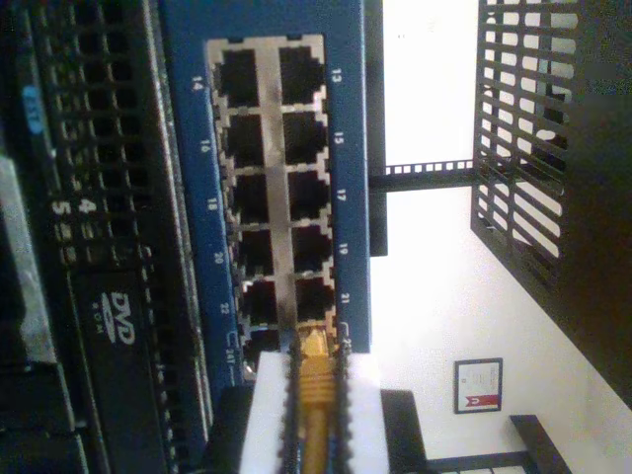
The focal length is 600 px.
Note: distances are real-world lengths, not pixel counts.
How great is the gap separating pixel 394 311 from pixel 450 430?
3.359 ft

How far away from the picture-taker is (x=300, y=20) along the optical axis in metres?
0.135

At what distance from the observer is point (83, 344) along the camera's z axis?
5.75 inches

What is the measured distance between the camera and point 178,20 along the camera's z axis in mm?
133

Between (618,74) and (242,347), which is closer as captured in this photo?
(242,347)

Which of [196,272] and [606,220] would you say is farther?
[606,220]

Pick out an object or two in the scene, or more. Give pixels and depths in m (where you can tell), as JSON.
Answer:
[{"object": "blue switch", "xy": [187, 147], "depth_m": 0.143}, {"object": "cable", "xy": [313, 394]}]

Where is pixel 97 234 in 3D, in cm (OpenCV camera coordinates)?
(-5.1, 0.0, 13.8)

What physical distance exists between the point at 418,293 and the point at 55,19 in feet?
12.897

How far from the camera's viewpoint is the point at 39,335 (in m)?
0.141

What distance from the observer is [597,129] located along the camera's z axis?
13.53 inches

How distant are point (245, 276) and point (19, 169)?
0.189ft

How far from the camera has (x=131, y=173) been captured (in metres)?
0.135

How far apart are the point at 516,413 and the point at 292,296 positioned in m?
4.533

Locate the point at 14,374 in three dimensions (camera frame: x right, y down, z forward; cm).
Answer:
(-7.4, 3.4, 14.6)

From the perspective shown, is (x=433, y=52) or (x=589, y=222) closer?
(x=589, y=222)

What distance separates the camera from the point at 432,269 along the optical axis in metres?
3.901

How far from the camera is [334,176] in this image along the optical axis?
0.487 ft
